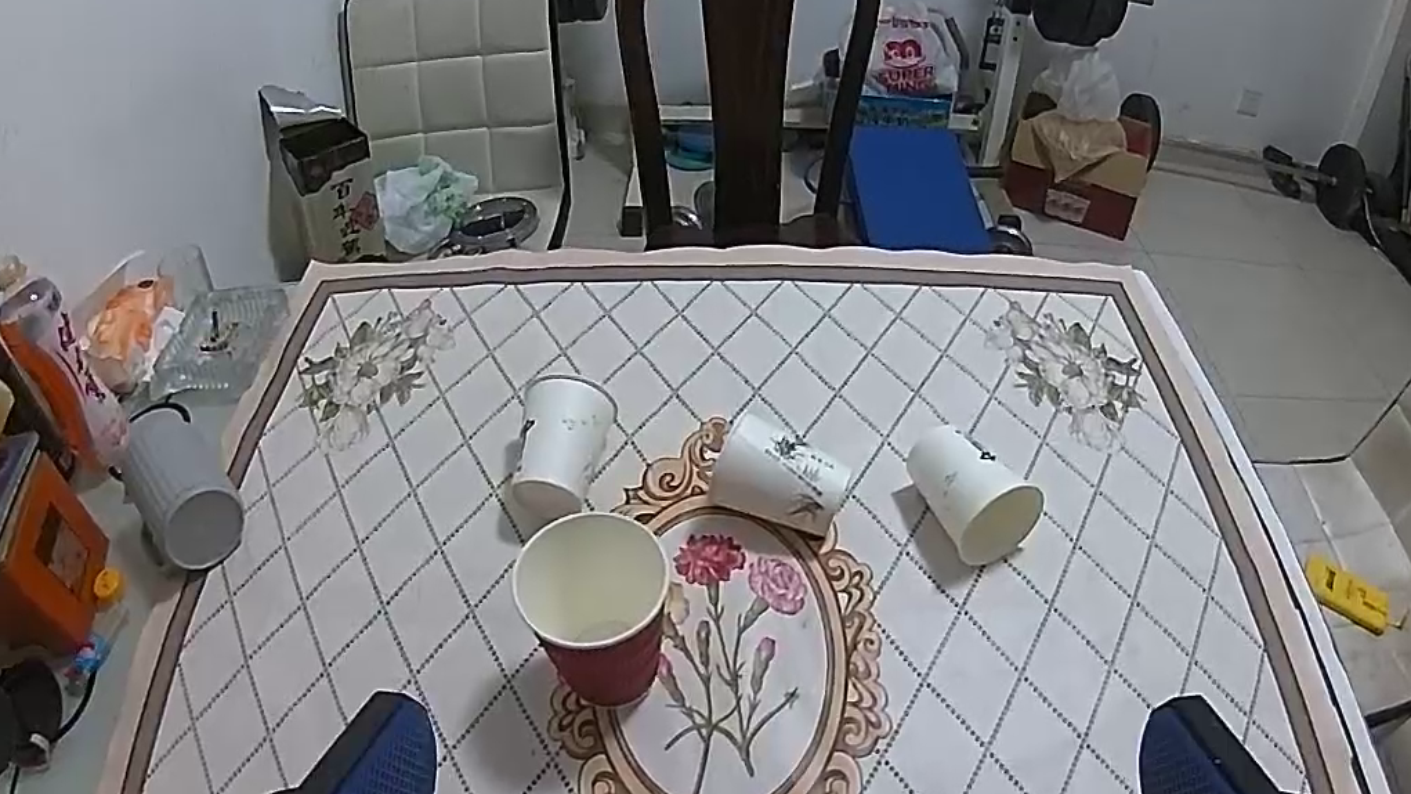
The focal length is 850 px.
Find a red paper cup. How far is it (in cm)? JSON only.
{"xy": [588, 576], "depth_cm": 47.9}
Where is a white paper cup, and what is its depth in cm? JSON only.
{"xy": [773, 475], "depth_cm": 58.9}
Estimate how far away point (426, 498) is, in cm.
62.8
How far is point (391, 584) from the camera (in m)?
0.57
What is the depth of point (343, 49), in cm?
130.1
